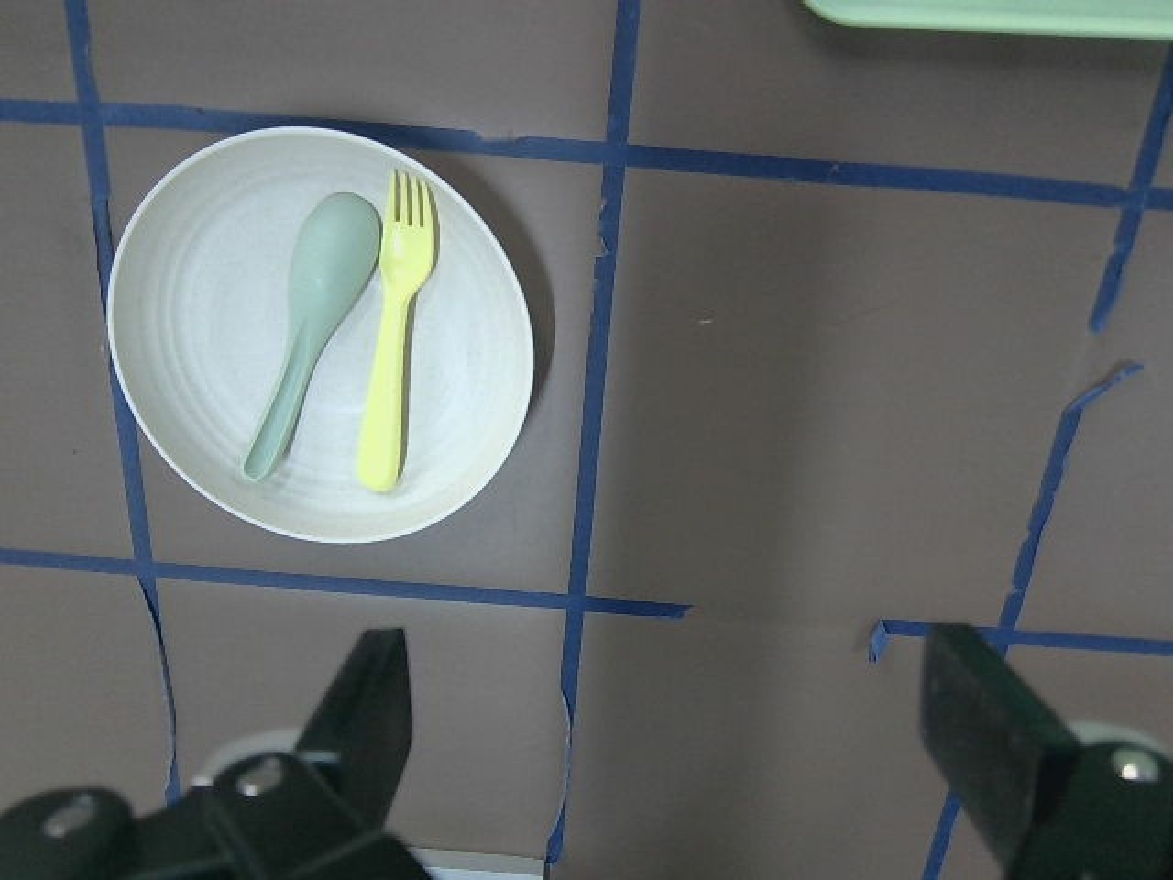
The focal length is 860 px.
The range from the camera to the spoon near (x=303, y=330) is 40.9 cm.
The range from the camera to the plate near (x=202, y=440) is 42.5 cm.
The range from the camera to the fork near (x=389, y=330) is 40.9 cm.
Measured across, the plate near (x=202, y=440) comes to 19.8 cm.
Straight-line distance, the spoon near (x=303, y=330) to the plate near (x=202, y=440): 7.8 cm.
